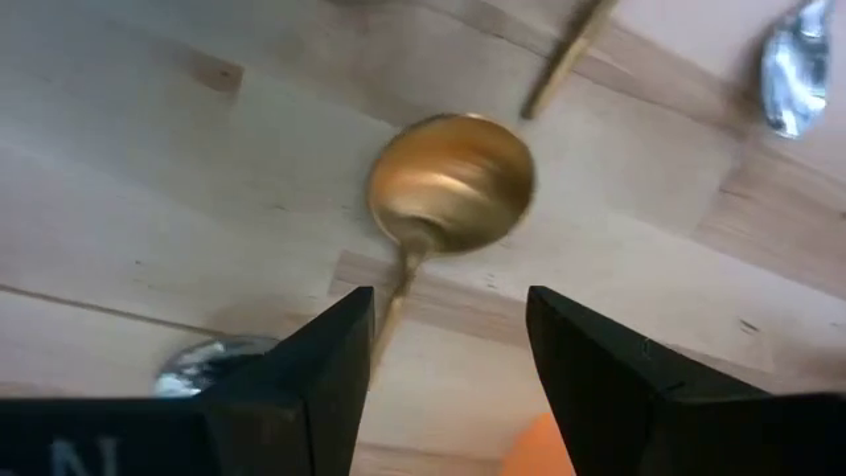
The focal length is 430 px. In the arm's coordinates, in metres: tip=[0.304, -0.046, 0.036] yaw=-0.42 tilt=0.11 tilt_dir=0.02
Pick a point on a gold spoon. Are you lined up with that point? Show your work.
Gold spoon: pixel (454, 171)
Spot straight below the gripper: (439, 251)
Gap right in the image ≈ 0.004 m
Gap up in the image ≈ 0.027 m
Image right, in the arm's axes = (cos(yaw), sin(yaw)) = (cos(-0.42), sin(-0.42)) = (0.913, -0.408)
Image up, in the arm's axes = (-sin(yaw), cos(yaw)) = (0.408, 0.913)
Move = gap right × image right + gap up × image up = 0.004 × (0.913, -0.408) + 0.027 × (0.408, 0.913) = (0.015, 0.023) m
Goal = tip + move = (0.304, -0.046) + (0.015, 0.023) = (0.319, -0.023) m
Length of the move = √(0.015² + 0.023²) = 0.027 m
Lined up (within 0.02 m)? 0.027 ≥ 0.02, so no
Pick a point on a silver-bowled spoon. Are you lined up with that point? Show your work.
Silver-bowled spoon: pixel (795, 64)
Spot straight below the gripper: (439, 251)
Gap right in the image ≈ 0.123 m
Gap up in the image ≈ 0.063 m
Image right, in the arm's axes = (cos(yaw), sin(yaw)) = (cos(-0.42), sin(-0.42)) = (0.913, -0.408)
Image up, in the arm's axes = (-sin(yaw), cos(yaw)) = (0.408, 0.913)
Move = gap right × image right + gap up × image up = 0.123 × (0.913, -0.408) + 0.063 × (0.408, 0.913) = (0.138, 0.007) m
Goal = tip + move = (0.304, -0.046) + (0.138, 0.007) = (0.442, -0.039) m
Length of the move = √(0.138² + 0.007²) = 0.138 m
Lined up (within 0.02 m)? 0.138 ≥ 0.02, so no
